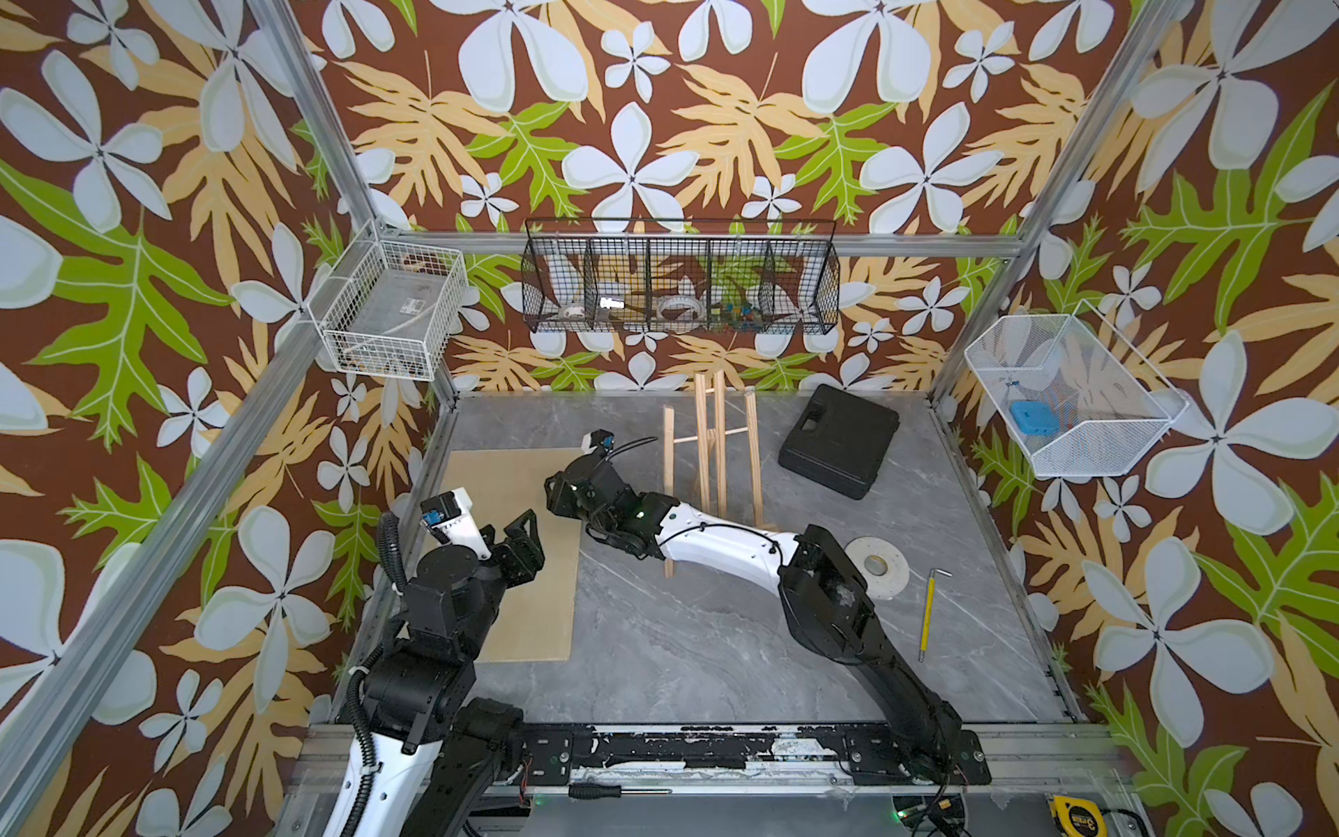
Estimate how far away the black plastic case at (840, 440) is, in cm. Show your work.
Edge pixels: (797, 418), (883, 461)
Real span ≈ 20.0 cm
Span in pixels = √((883 − 797)² + (461 − 418)²) = 96 px
Focal length ≈ 510 px
Depth = focal length × real span / span in pixels = 510 × 20.0 / 96 = 106.2 cm
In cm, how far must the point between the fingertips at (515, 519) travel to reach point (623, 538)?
15.4
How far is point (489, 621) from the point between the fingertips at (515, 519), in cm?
17.2
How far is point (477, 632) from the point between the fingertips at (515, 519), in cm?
19.4
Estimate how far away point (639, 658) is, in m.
0.85
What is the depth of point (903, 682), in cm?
62.0
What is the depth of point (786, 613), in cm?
56.1
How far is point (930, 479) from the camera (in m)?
1.08
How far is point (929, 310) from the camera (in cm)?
109.1
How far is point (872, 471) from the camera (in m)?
1.04
